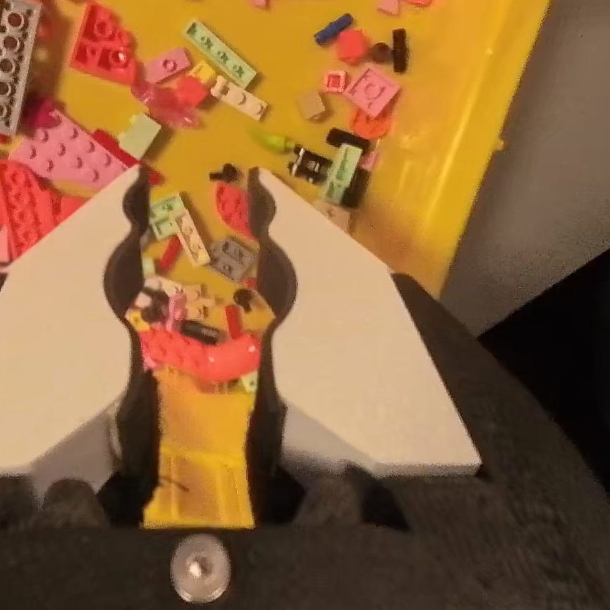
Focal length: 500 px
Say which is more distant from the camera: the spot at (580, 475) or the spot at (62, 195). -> The spot at (62, 195)
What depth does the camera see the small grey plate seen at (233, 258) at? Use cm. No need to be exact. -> 21 cm
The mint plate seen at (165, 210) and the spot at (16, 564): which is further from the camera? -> The mint plate seen at (165, 210)
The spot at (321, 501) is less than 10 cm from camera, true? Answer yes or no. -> Yes
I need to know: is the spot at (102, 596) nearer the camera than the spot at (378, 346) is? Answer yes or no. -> Yes
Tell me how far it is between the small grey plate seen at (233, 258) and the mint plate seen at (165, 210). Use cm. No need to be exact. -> 4 cm
